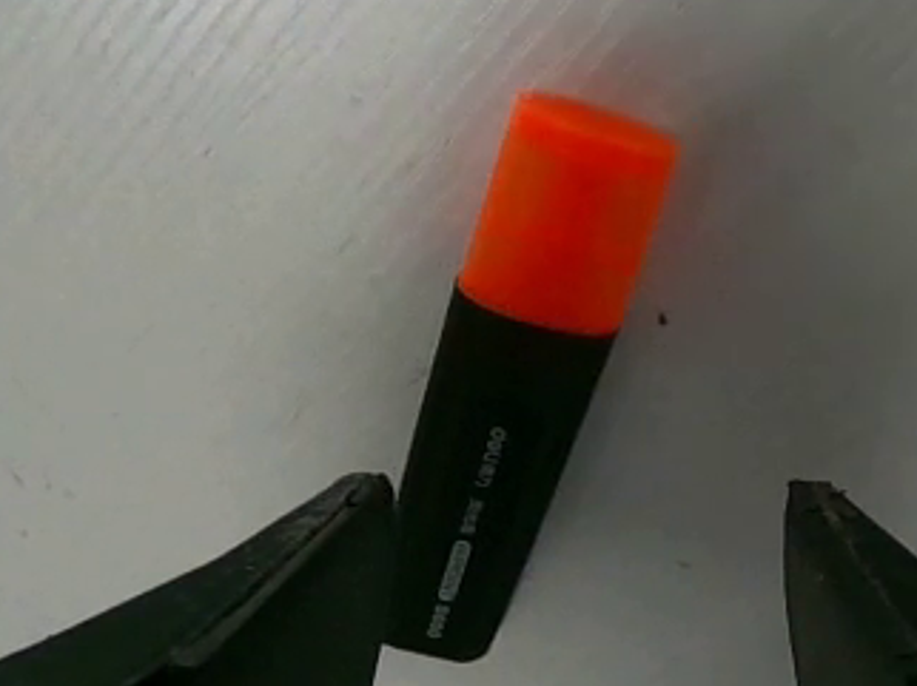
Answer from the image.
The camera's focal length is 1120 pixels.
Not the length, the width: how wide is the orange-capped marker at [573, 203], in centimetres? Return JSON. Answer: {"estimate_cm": 2.6}
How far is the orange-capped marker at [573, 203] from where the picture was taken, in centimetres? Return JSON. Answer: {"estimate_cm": 16.9}
